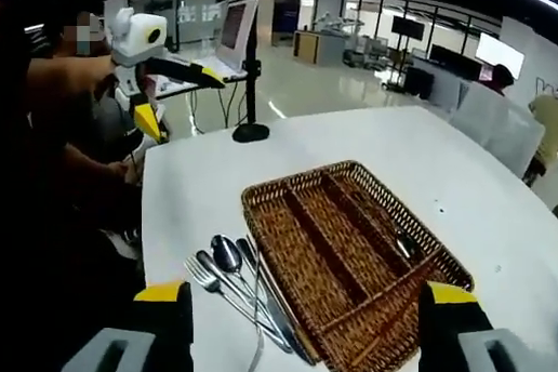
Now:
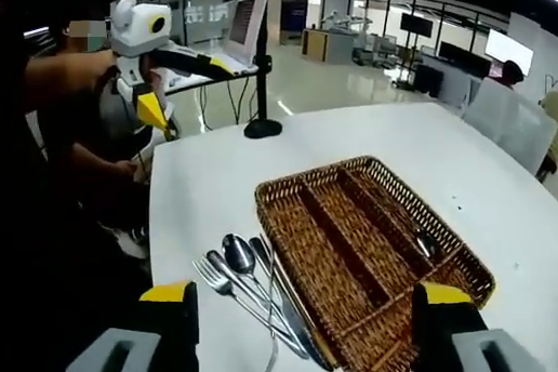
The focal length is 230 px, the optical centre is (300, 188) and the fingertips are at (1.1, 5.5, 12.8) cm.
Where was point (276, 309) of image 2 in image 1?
[261, 306]
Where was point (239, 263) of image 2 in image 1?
[227, 263]
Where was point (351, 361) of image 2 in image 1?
[331, 355]
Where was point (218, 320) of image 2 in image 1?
[207, 316]
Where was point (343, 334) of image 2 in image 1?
[323, 329]
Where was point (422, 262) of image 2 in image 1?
[401, 262]
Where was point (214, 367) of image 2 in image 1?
[204, 361]
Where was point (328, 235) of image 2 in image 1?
[310, 236]
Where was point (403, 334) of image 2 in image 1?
[382, 331]
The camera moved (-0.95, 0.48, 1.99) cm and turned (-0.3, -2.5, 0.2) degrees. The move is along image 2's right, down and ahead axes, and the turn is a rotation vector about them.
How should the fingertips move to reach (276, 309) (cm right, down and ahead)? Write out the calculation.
Match in image 1: (261, 306)
Lens distortion: too large to triangulate
Depth by eye ≈ 26.6 cm
Right of the camera ≈ -3.2 cm
Down from the camera ≈ 15.8 cm
From the fingertips = (right, down, depth) − fingertips = (-3.2, 15.8, 26.6) − (1.1, 5.5, 12.8) = (-4.3, 10.3, 13.8) cm
Would closing now pinch that exact spot? no
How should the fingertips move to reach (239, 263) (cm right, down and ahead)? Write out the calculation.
Match in image 1: (227, 263)
Lens distortion: small
With the camera's turn undone = (227, 263) rotated by (0.3, 2.5, -0.2) degrees = (238, 261)
Parallax in y = 261 − 263 = -2 px, too small to triangulate
Depth by eye ≈ 30.1 cm
Right of the camera ≈ -8.6 cm
Down from the camera ≈ 10.5 cm
From the fingertips = (right, down, depth) − fingertips = (-8.6, 10.5, 30.1) − (1.1, 5.5, 12.8) = (-9.7, 5.0, 17.3) cm
Would closing now pinch that exact spot? no
